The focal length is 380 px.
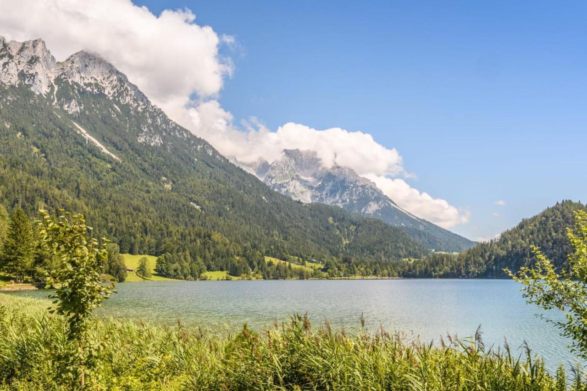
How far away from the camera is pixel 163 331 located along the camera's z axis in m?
21.7

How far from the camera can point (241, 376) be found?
12.4 m

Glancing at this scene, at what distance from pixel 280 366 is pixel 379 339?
170 inches

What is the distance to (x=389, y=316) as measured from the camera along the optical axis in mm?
66625

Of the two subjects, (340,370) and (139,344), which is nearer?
(340,370)

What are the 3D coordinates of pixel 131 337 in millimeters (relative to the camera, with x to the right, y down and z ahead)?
(-8638, 7575, 20312)

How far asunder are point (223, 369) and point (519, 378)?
9.25m

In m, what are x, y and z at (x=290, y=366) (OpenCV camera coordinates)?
(-0.11, 5.50, 12.22)

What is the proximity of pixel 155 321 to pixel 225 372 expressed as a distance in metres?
42.0

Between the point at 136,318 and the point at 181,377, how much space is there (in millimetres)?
39402

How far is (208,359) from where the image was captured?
15.8 m

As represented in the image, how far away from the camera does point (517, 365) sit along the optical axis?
1085cm

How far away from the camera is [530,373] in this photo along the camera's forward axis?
10906 mm

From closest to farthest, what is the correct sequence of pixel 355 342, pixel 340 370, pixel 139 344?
pixel 340 370 < pixel 355 342 < pixel 139 344

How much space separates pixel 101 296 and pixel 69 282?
1.09 m

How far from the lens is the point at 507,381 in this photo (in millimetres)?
10688

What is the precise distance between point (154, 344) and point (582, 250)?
18.3 m

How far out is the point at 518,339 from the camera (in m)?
45.6

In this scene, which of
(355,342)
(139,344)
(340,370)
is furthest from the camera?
(139,344)

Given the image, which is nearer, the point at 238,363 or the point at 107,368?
the point at 238,363

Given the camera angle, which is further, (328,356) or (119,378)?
(119,378)

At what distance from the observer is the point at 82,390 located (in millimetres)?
11664

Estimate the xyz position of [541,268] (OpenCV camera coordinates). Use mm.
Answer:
(9685, 2862, 14867)
